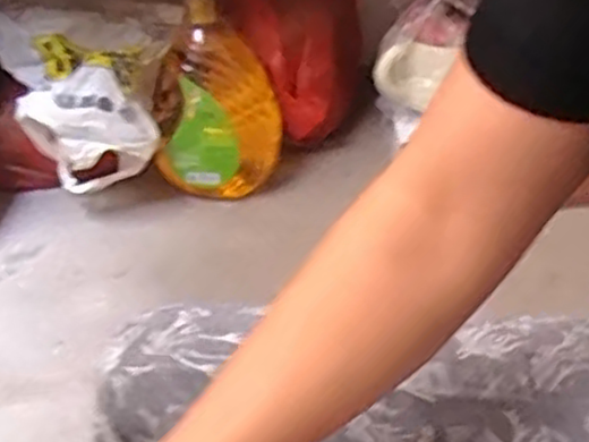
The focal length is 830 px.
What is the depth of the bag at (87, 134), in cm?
137.9
